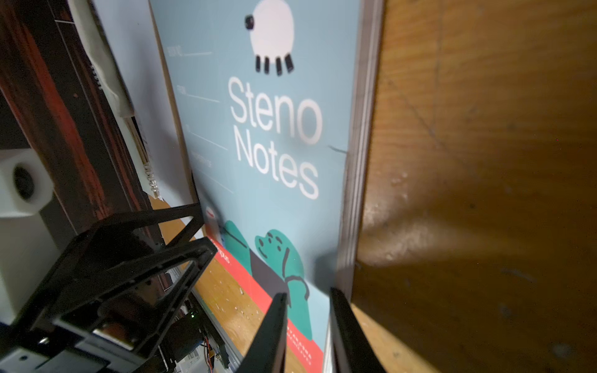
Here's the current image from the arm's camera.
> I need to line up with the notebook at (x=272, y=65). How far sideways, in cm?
Left by 1.1 centimetres
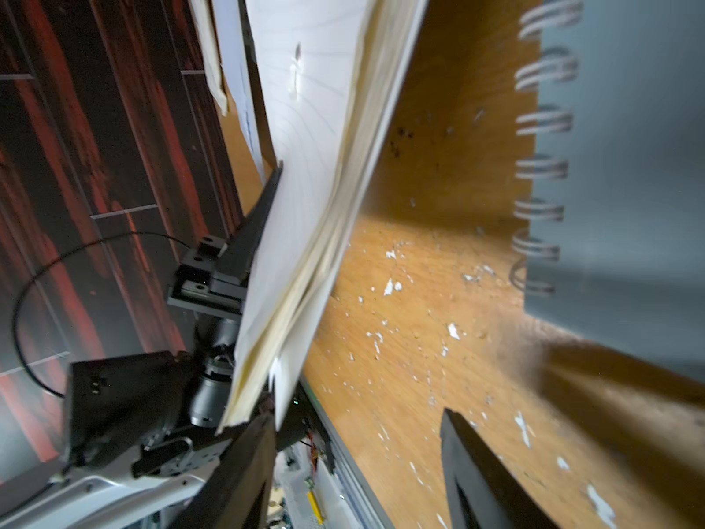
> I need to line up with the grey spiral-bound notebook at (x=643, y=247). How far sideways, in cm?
Right by 5.6 centimetres
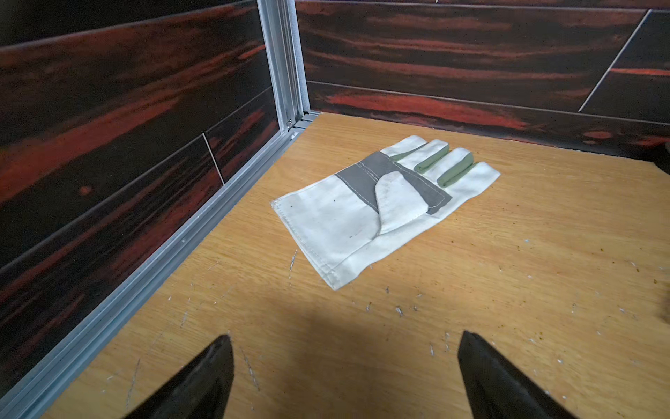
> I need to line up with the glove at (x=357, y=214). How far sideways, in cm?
Right by 1.7 centimetres
